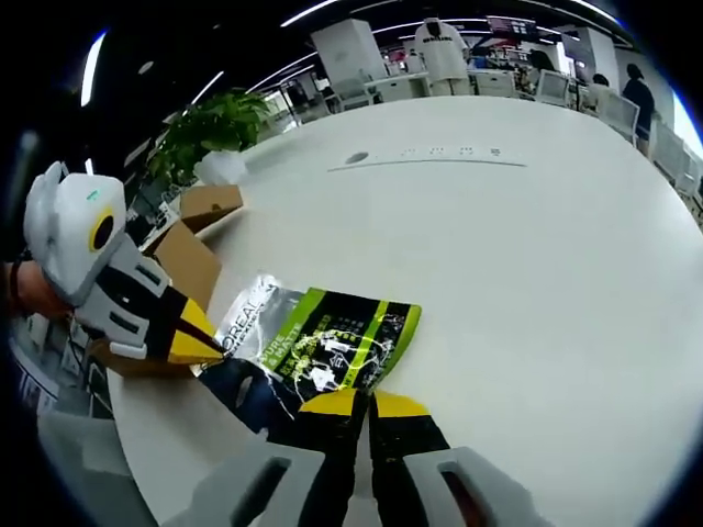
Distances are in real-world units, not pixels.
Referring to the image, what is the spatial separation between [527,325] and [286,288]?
0.616ft

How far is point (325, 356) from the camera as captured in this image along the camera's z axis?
0.138m

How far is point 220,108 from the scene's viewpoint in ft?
1.221

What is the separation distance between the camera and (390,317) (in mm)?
141

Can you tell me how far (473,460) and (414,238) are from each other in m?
0.163

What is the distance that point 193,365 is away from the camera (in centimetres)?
14.4

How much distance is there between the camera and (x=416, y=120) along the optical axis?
0.412 m

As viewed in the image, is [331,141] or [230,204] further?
[331,141]

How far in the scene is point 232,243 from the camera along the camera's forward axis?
0.298 m

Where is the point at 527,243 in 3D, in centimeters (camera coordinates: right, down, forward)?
(12.7, -3.1, 14.5)

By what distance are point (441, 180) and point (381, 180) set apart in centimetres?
7.3

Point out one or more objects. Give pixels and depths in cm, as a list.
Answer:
- potted plant (209, 132): 39.5 cm
- pouch (319, 346): 14.4 cm
- open cardboard shoe box (180, 264): 19.4 cm

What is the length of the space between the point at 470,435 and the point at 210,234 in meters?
0.474

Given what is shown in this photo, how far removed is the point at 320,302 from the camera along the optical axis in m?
0.167

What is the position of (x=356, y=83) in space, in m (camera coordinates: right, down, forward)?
(-0.089, -2.589, 2.177)

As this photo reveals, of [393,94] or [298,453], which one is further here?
[393,94]

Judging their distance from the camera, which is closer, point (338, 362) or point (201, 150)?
point (338, 362)

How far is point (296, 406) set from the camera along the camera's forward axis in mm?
122
